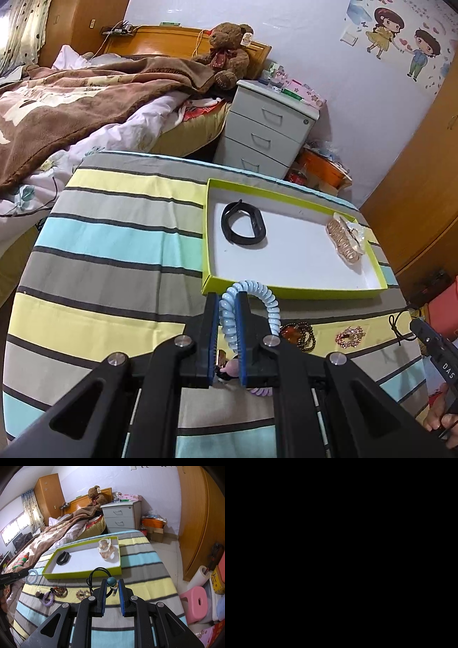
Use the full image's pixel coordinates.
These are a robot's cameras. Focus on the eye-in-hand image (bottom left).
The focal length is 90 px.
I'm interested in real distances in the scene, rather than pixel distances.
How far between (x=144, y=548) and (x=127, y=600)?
0.768 feet

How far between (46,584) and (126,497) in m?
1.253

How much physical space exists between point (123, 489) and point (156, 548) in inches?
39.94

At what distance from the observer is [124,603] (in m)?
0.071

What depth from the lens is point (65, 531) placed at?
2.403 ft

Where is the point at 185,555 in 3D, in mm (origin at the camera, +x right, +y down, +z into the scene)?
(765, -53, 663)

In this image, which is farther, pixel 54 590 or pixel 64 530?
pixel 64 530

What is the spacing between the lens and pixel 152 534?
3.408 ft

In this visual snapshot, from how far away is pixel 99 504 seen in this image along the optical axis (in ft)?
3.224

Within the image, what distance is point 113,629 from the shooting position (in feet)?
0.402

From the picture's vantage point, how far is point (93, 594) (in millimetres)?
86

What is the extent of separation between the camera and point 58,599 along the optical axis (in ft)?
0.613

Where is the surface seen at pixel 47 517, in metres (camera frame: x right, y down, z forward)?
(-1.711, -1.146, 1.606)

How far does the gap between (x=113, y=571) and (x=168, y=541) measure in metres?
1.247

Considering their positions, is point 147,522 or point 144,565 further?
point 147,522

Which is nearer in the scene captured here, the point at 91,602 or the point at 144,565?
the point at 91,602

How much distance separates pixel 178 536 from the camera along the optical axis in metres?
1.007
